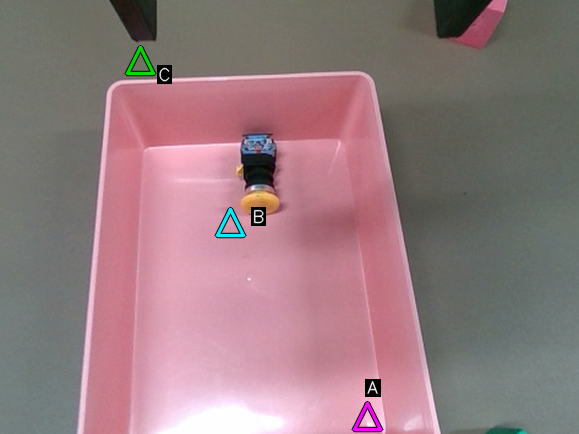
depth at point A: 42.1 centimetres
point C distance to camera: 55.2 centimetres
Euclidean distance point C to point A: 45.6 centimetres
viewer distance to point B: 48.2 centimetres
